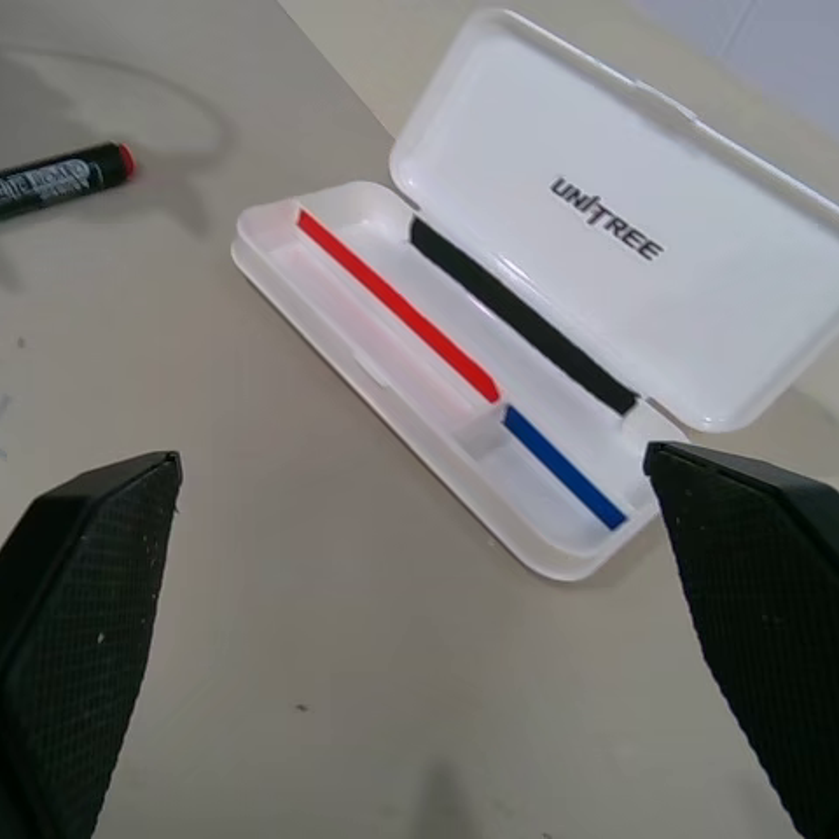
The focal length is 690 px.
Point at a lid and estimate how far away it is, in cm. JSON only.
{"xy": [694, 270], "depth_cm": 27.2}
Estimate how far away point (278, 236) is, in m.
0.314
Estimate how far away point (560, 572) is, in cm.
22.1
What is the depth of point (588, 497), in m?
0.249
